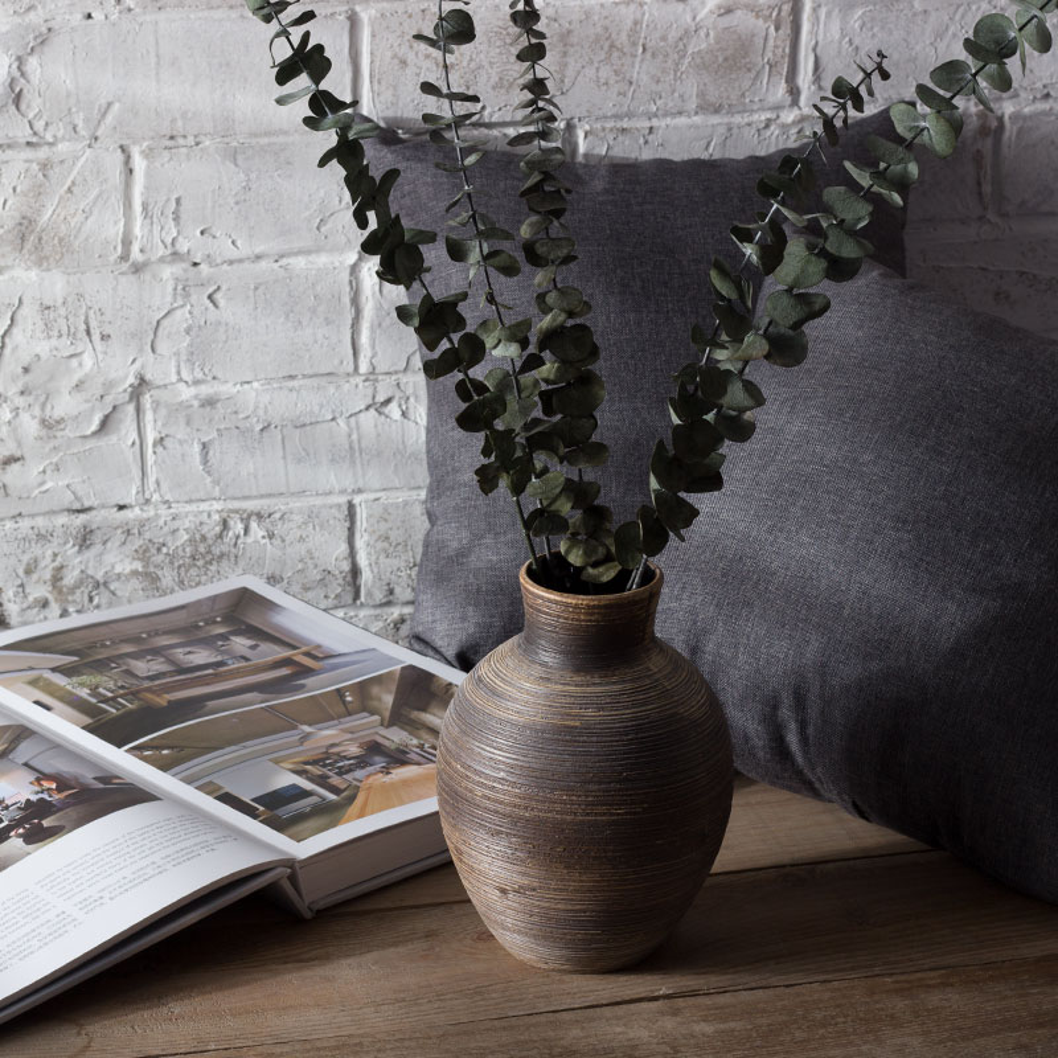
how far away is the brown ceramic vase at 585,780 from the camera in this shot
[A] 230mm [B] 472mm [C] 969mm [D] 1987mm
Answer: [C]
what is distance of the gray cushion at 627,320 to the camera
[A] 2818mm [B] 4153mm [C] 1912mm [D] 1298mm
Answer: [D]
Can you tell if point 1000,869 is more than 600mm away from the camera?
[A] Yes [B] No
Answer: [A]
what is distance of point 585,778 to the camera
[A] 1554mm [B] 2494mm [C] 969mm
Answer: [C]
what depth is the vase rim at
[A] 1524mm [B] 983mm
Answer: [B]
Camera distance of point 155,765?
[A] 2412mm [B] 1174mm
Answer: [B]
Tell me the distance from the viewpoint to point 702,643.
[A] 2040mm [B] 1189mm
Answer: [B]
